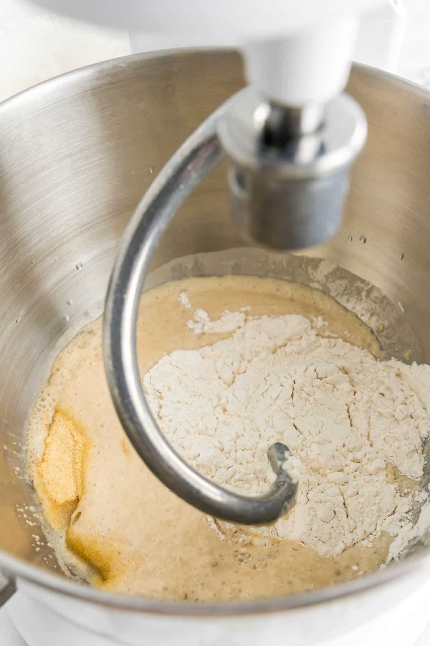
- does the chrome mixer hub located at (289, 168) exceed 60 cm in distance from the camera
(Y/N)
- N
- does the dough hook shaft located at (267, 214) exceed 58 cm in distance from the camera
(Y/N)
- N
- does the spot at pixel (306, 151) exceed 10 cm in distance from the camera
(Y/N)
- Y
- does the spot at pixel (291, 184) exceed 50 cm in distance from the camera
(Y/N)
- N
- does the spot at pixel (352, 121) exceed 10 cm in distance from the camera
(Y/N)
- Y
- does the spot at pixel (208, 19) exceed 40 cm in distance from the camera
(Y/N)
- N
